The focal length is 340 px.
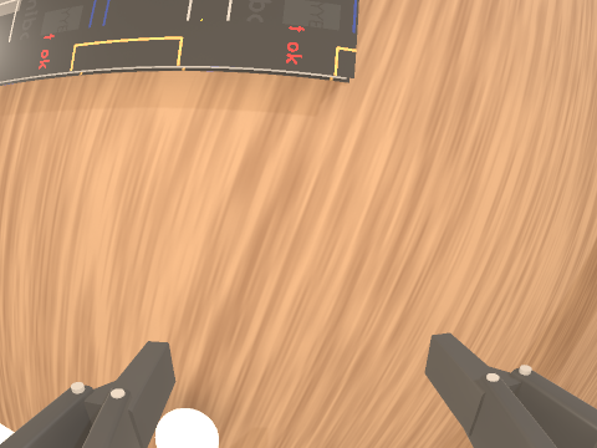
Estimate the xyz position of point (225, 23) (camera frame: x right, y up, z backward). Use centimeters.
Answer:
(-3.4, 9.3, -13.6)

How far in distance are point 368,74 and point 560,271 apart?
0.637 feet

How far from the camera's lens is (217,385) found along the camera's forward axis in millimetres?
186

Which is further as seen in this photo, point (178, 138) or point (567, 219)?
point (567, 219)

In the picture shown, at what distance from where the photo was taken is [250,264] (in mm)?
172

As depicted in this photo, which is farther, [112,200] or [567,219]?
[567,219]

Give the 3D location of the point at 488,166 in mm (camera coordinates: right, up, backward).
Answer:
(109, 33, -172)

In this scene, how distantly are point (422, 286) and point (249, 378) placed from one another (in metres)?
0.115

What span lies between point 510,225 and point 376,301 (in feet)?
0.320

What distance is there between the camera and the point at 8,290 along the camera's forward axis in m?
0.163

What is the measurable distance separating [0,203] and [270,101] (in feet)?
0.579

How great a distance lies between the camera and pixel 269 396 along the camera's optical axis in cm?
19.1

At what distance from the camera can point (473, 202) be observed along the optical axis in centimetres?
17.6

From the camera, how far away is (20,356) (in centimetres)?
17.3

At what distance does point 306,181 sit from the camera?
0.166m

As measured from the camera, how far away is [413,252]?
0.179 m
